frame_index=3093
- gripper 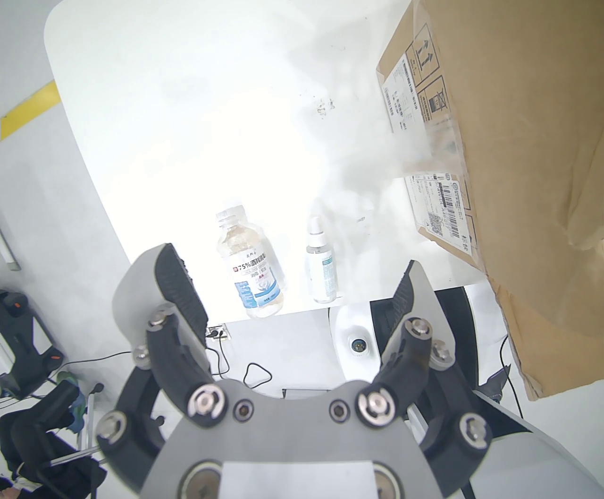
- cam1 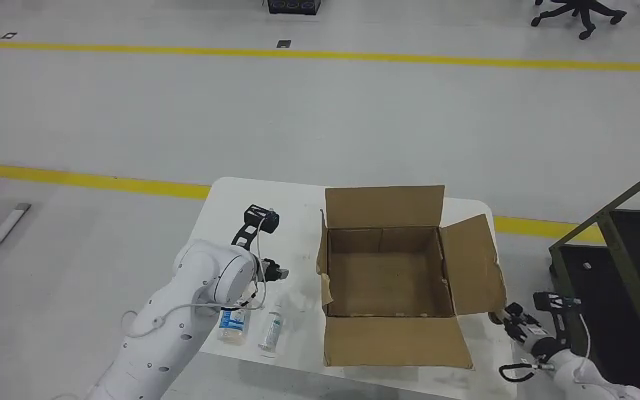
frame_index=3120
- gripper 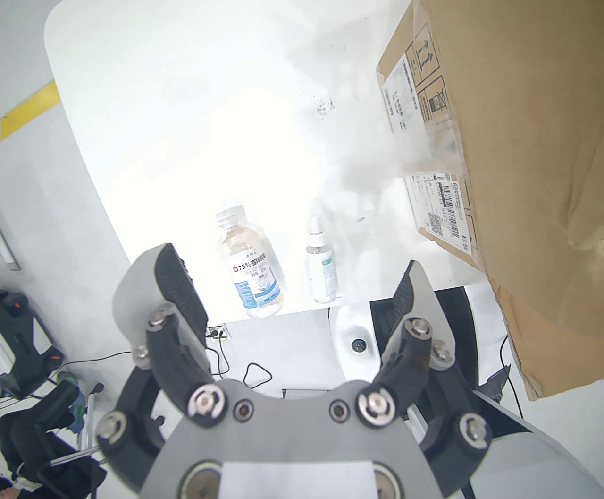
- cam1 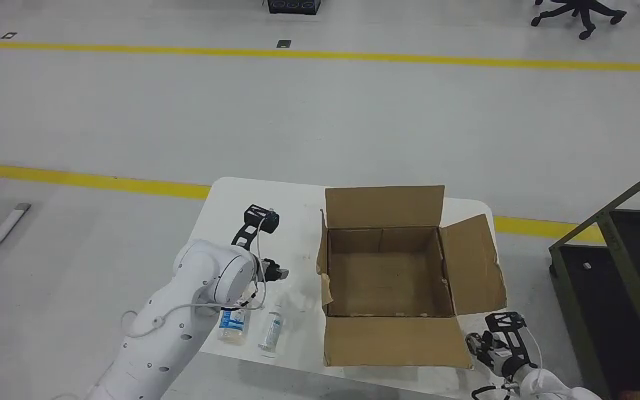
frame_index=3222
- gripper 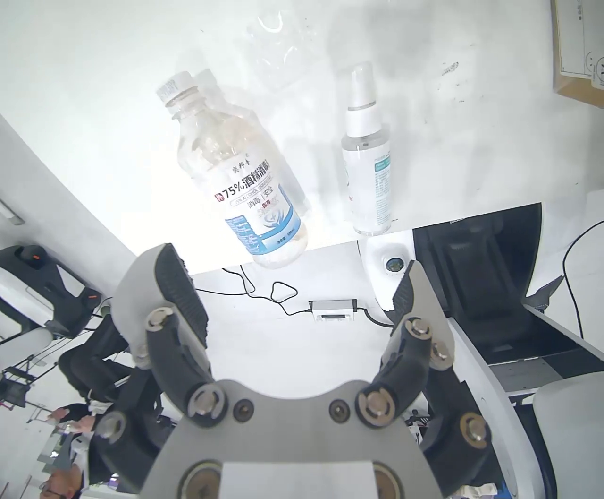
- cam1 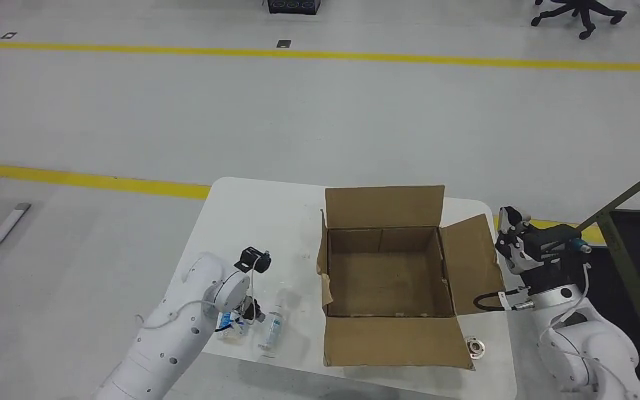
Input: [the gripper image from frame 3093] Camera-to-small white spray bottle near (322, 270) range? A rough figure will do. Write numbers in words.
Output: fourteen inches
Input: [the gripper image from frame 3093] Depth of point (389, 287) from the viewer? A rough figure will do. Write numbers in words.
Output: fifteen inches
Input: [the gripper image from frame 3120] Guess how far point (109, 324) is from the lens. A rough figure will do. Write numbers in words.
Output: fifty-one inches
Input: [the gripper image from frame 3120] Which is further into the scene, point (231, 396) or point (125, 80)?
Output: point (125, 80)
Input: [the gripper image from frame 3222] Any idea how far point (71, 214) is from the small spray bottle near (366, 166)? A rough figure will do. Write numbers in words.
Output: sixty-three inches
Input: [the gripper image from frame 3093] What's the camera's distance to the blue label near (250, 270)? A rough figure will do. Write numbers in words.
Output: thirteen inches
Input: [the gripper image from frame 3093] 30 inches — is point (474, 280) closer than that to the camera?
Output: yes
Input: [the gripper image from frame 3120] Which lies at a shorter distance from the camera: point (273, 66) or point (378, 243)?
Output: point (273, 66)
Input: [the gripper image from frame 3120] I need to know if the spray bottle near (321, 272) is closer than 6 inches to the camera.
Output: no
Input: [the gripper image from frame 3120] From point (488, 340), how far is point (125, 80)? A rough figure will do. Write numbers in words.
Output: forty-four inches
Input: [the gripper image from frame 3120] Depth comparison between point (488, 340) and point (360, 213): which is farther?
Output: point (488, 340)
